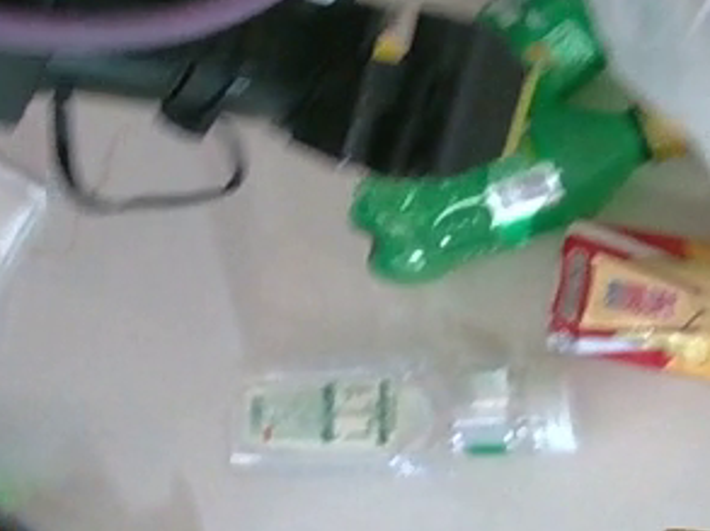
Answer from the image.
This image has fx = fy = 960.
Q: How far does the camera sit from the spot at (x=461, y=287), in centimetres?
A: approx. 49 cm
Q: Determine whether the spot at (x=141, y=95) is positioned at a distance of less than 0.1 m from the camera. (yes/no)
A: no
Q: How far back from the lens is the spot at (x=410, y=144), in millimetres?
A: approx. 340 mm
